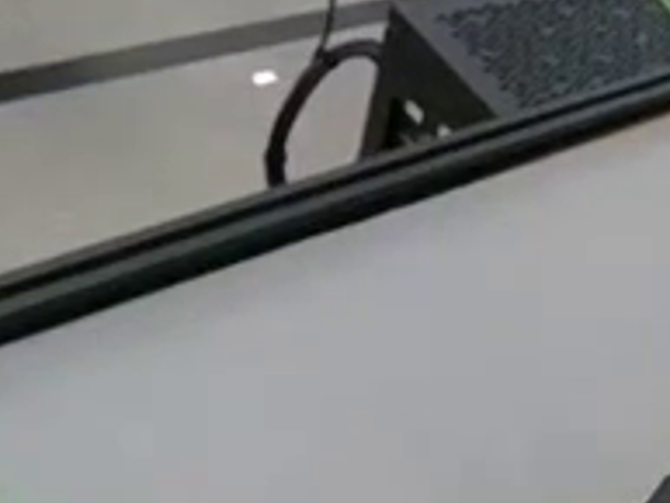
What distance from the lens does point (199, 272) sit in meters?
0.50

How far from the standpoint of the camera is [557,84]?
3.841ft

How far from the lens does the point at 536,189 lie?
58.4 centimetres

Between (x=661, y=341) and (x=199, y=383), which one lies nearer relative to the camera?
(x=199, y=383)

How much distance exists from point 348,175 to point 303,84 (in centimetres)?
109.6

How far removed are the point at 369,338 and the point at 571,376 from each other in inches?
3.52

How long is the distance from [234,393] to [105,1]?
1.85 metres

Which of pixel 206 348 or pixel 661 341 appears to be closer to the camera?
pixel 206 348

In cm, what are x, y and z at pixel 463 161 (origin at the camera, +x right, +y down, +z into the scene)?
(6.6, -4.6, 57.5)

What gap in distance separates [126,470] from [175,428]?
0.03 m

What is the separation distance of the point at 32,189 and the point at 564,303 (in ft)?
4.52

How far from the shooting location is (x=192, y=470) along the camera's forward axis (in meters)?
0.42

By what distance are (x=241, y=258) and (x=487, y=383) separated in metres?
0.12

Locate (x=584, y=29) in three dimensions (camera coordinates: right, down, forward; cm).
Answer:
(28.3, -25.3, 127.2)

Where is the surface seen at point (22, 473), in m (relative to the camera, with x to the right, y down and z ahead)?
(-0.103, 0.077, 0.413)

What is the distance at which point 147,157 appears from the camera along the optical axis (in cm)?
189.1

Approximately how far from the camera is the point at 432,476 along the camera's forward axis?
43.7cm

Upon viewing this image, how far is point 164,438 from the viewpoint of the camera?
43.3cm

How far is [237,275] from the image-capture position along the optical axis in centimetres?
49.9

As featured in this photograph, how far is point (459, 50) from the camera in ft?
3.90

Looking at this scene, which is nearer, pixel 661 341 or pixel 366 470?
pixel 366 470
